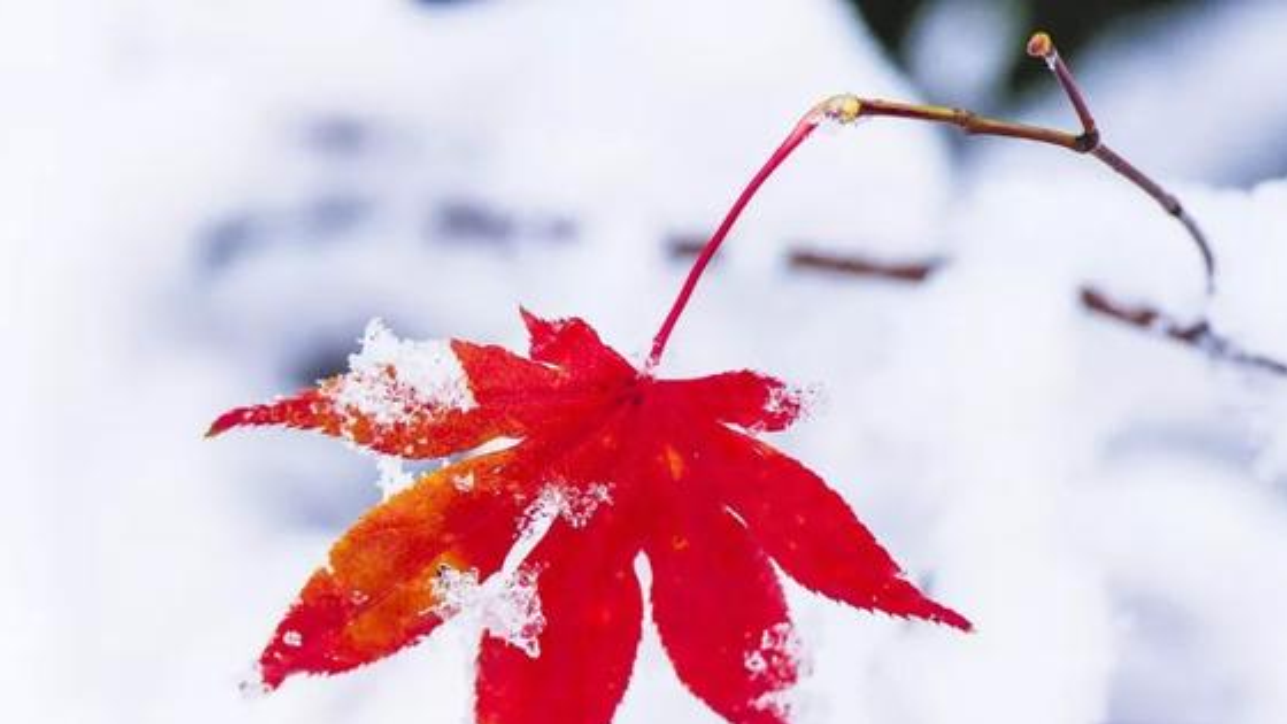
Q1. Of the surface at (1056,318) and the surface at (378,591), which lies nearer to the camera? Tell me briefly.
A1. The surface at (378,591), I think.

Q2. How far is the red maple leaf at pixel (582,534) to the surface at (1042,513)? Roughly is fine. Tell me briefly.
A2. Best guess: 0.08 m.

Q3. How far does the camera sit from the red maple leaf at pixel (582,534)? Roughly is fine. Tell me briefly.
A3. Roughly 0.15 m from the viewpoint.

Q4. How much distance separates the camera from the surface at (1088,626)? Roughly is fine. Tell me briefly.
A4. I'd say 0.20 m.

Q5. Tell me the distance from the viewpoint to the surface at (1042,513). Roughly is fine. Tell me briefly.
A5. I'd estimate 0.20 m.

